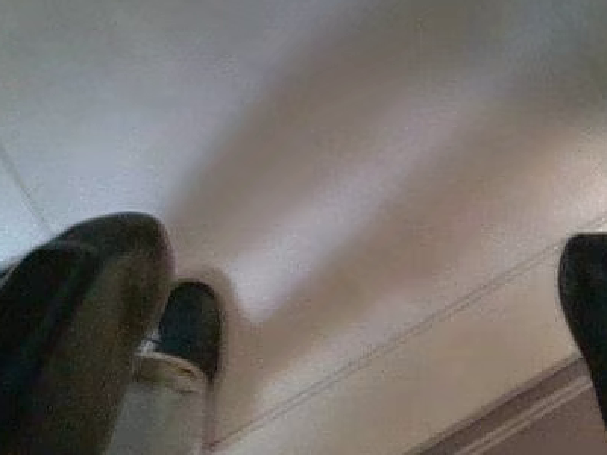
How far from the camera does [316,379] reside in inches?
26.19

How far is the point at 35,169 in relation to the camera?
25.00 inches

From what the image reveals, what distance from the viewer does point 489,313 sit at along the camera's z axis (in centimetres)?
66.0

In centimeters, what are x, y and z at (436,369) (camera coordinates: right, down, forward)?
(14.2, 15.1, 66.5)

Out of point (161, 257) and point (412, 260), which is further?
point (412, 260)

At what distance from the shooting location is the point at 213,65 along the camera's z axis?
2.049ft

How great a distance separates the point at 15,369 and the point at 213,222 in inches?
23.10

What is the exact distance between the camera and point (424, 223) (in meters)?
0.649

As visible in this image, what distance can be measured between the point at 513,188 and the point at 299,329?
10.70 inches

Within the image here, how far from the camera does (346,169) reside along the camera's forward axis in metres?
0.640

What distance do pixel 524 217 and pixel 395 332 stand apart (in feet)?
0.604

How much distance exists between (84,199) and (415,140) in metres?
0.350

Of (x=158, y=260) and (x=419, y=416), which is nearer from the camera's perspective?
(x=158, y=260)

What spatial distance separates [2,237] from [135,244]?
2.049 ft

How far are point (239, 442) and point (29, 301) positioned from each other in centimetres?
64.4

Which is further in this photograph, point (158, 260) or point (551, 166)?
point (551, 166)

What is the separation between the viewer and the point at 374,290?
0.656 metres

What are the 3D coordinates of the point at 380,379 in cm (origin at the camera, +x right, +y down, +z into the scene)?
(8.2, 16.2, 66.6)

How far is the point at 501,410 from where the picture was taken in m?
0.670

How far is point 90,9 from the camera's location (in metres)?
0.616

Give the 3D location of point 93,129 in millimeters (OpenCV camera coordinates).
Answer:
(-216, -101, 631)
